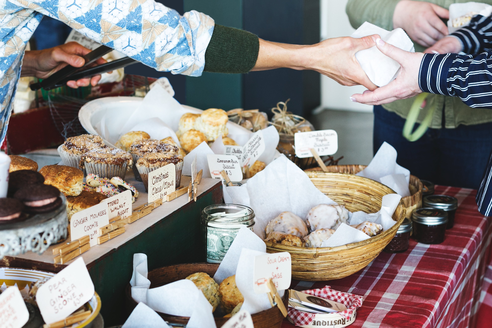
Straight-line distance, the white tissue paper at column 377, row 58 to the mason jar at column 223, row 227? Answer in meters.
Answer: 0.59 metres.
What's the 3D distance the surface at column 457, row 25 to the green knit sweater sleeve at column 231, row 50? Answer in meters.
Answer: 0.64 metres.
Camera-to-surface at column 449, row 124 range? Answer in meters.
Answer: 1.83 metres.
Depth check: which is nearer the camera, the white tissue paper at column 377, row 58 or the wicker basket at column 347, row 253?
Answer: The wicker basket.
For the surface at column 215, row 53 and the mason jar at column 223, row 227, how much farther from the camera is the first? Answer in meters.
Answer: 0.20 metres.
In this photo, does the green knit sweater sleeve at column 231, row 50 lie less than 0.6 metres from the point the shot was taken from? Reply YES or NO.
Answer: NO.
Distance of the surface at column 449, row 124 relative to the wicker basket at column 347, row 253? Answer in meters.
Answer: 0.80 metres.
